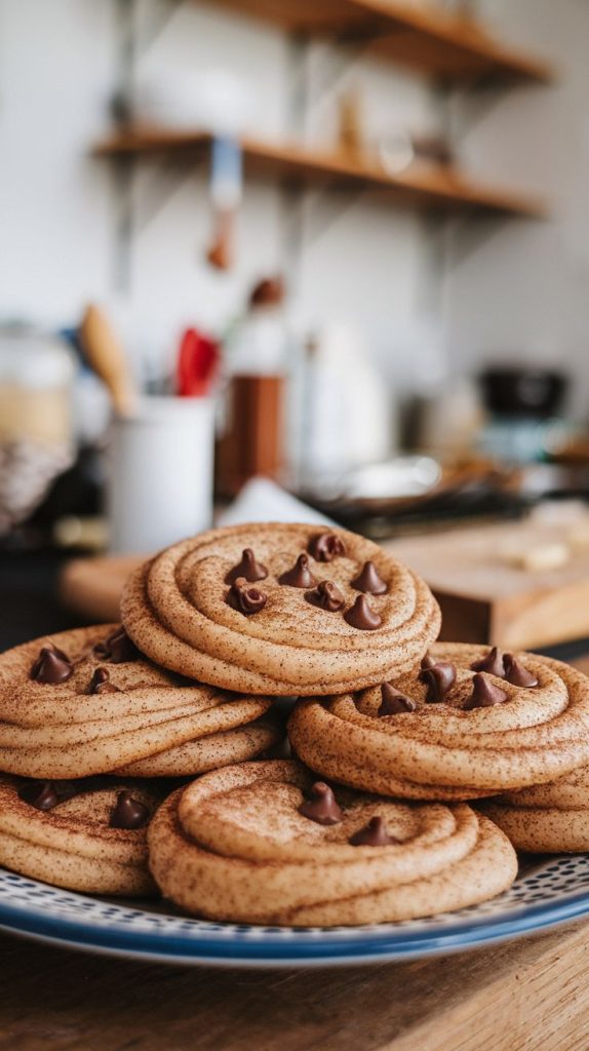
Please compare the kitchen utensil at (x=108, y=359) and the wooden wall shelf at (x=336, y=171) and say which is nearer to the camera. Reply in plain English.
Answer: The kitchen utensil, it seems.
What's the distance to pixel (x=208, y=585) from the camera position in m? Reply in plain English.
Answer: Its depth is about 1.05 m.
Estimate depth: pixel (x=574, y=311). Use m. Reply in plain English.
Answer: The camera is 3.74 m from pixel (x=574, y=311).
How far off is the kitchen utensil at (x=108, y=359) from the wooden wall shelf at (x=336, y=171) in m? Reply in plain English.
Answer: Best guess: 1.61 m.
